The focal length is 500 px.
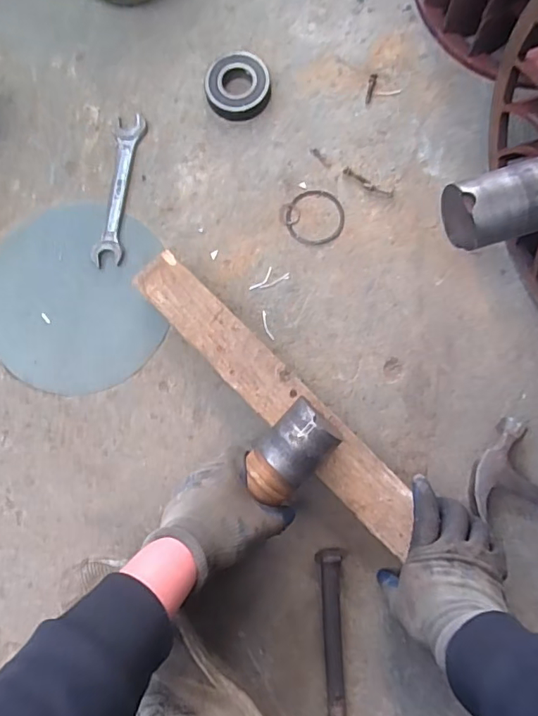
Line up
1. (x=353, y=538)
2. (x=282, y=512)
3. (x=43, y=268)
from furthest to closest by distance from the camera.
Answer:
1. (x=43, y=268)
2. (x=353, y=538)
3. (x=282, y=512)

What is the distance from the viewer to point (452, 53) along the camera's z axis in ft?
2.188

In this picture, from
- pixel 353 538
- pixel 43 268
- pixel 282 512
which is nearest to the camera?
pixel 282 512

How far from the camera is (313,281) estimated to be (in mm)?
636

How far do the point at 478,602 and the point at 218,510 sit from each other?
0.255 meters

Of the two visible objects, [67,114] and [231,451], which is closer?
[231,451]

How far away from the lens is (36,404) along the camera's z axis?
629 mm

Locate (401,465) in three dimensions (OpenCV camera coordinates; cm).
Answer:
(15.9, 13.0, 59.9)

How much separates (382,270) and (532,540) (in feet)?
1.205

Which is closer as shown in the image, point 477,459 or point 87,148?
point 477,459

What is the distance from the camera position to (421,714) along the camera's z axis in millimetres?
559

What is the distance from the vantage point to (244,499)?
48.0cm

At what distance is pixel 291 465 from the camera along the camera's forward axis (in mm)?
499

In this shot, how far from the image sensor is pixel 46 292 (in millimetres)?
650

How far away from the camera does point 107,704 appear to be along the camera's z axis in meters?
0.333

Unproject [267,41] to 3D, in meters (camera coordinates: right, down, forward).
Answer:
(-0.002, -0.439, 0.687)

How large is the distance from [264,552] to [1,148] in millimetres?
647

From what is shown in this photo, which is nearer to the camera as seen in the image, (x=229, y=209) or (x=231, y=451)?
(x=231, y=451)

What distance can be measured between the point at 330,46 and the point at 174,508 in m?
0.635

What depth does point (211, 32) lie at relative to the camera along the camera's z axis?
0.701 m

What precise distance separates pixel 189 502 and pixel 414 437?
0.287 meters

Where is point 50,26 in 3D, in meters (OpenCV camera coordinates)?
(-0.315, -0.478, 0.716)

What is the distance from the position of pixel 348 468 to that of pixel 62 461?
1.151 feet
